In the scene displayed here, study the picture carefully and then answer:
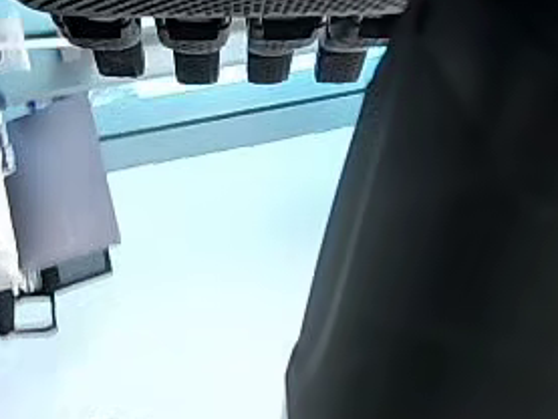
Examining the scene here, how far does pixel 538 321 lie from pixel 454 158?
16mm

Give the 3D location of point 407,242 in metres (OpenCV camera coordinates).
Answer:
(0.013, 0.003, 0.061)

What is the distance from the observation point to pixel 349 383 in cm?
6.7

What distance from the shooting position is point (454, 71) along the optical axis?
56 mm

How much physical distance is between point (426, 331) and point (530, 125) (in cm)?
2.2

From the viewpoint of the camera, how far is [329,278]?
0.071 m

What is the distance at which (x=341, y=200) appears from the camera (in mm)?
71

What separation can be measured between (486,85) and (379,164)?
0.013 metres

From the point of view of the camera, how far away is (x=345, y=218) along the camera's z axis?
70 mm

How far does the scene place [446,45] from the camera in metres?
0.057

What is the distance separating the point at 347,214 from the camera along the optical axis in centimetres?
6.9

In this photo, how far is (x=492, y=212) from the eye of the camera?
0.185 ft

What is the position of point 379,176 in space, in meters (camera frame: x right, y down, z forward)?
(0.010, -0.003, 0.062)

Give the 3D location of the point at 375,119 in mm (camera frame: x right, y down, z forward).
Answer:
(10, -9, 63)

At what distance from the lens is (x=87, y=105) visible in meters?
1.265
